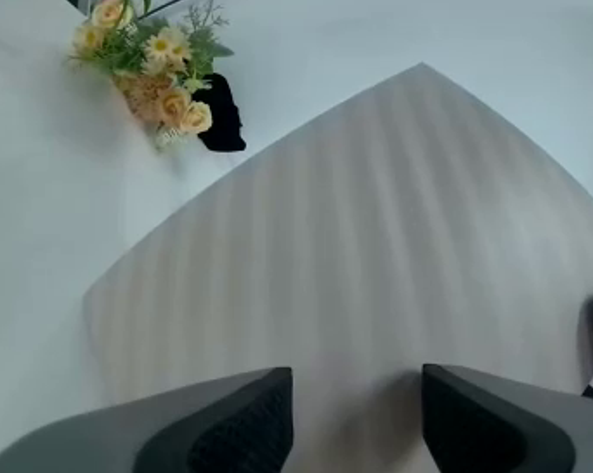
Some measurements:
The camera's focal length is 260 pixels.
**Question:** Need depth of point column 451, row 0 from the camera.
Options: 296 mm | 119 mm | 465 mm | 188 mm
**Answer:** 465 mm

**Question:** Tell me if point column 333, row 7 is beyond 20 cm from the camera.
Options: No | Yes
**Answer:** Yes

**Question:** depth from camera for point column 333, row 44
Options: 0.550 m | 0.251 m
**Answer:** 0.550 m

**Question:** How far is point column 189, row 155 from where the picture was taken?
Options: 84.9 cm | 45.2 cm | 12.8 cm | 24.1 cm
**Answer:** 45.2 cm

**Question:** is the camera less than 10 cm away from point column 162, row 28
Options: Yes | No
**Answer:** No

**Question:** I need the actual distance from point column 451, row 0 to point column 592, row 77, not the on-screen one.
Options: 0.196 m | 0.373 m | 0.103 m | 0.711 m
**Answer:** 0.711 m

